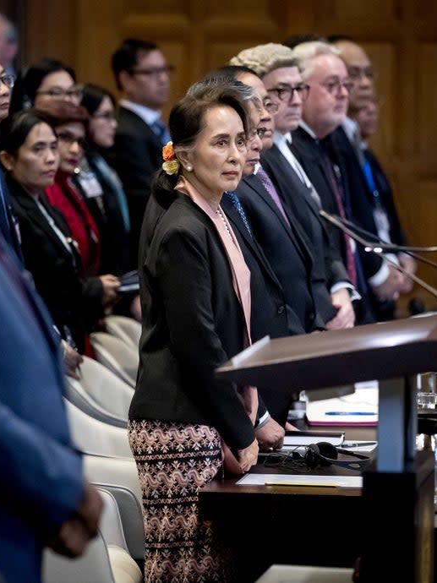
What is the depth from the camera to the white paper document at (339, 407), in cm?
815.6
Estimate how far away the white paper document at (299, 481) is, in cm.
625.4
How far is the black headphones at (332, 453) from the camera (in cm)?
664.1
